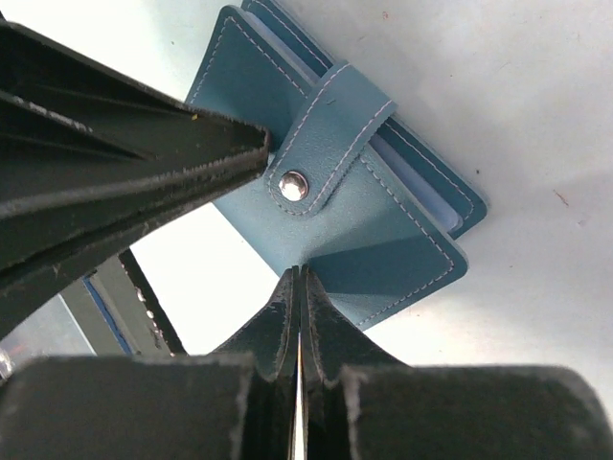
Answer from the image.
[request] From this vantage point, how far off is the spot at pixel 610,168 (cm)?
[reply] 10.2cm
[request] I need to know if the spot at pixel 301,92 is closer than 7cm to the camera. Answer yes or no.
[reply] no
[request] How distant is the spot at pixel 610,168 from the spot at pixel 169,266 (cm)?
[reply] 20.9cm
